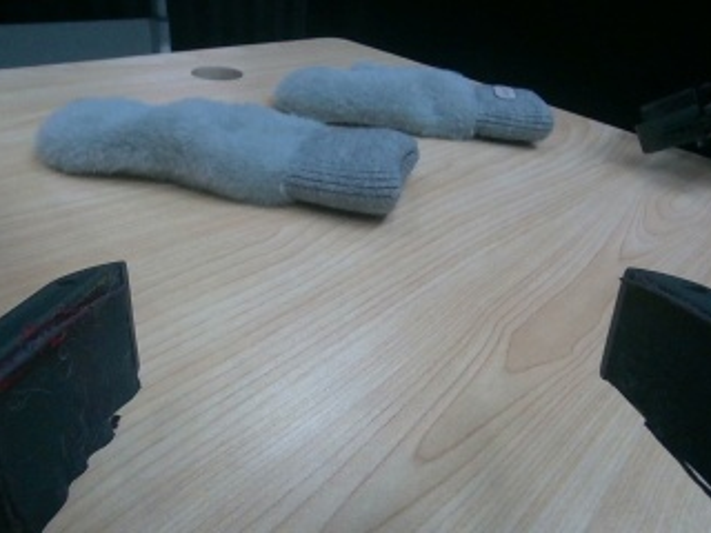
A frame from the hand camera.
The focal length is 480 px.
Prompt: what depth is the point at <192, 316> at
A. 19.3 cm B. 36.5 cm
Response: A

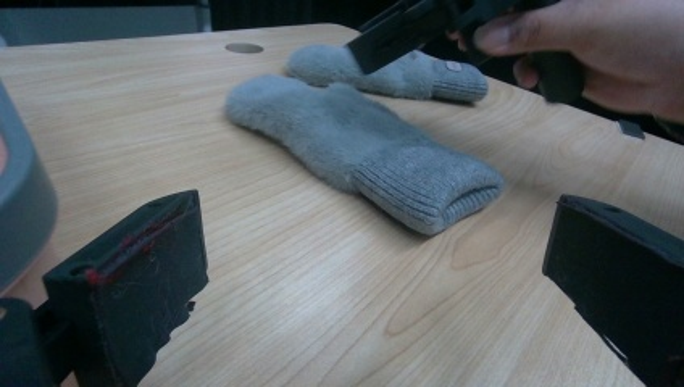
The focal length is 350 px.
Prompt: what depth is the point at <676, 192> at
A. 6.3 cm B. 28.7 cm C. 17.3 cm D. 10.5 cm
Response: B

